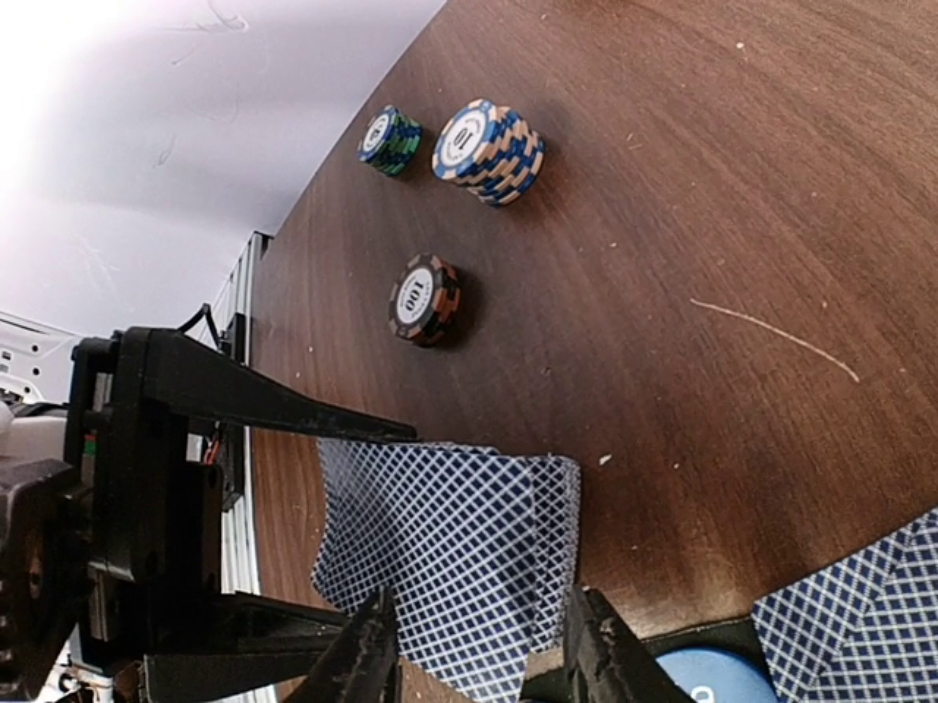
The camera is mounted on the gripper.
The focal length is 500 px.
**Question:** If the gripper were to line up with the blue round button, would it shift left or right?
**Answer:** Right

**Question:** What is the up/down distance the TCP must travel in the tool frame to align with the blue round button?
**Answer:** Down by 2.6 centimeters

